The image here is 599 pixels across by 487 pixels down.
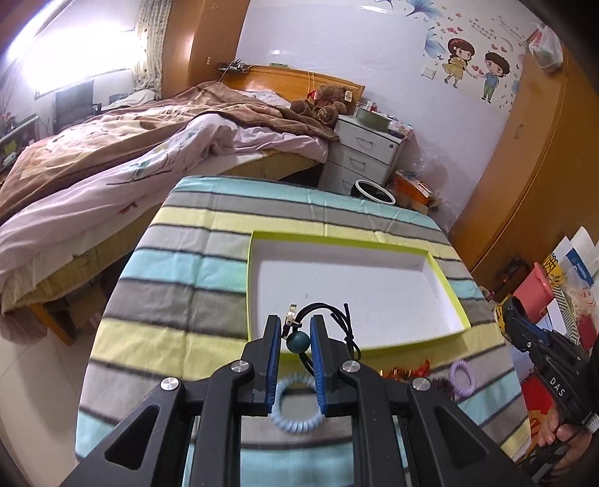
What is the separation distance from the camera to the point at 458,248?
46.06 inches

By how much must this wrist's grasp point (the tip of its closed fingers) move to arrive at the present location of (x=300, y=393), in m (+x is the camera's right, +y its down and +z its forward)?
(0.003, 0.082, 0.051)

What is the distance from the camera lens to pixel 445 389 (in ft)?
0.601

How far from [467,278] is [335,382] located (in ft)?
1.456

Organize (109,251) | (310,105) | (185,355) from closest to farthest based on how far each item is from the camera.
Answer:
(185,355), (109,251), (310,105)

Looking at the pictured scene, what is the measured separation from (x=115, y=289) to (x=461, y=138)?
189.1 cm

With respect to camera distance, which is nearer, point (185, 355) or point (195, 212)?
point (185, 355)

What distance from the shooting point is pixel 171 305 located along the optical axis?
0.673 ft

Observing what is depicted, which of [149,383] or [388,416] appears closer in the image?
[388,416]

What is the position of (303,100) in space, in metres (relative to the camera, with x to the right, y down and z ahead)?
(0.043, -1.031, 1.210)

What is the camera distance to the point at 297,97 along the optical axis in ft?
5.071

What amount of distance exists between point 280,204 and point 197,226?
0.150 metres

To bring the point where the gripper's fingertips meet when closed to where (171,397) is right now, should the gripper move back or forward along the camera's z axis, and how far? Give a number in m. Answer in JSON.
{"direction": "back", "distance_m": 0.077}

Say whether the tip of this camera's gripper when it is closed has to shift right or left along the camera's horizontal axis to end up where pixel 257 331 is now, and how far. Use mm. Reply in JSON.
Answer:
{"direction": "left", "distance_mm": 38}

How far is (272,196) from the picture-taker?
40.0 centimetres

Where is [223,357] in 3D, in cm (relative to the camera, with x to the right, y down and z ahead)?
(-6.6, 8.5, 18.8)

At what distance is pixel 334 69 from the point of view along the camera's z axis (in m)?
1.346

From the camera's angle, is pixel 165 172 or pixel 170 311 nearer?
pixel 170 311

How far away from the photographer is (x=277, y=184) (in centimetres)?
43.1

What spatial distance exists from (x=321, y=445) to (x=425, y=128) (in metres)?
1.808

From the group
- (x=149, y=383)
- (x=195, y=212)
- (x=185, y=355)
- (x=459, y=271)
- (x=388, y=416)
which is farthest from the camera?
(x=459, y=271)

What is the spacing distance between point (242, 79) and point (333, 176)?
1469 millimetres

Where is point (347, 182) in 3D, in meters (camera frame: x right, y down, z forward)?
(0.316, -0.499, 1.359)

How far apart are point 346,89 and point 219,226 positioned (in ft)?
5.109

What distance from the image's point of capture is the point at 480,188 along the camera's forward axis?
3.726 ft

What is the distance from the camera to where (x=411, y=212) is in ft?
1.608

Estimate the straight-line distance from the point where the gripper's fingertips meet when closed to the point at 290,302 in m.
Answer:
0.118
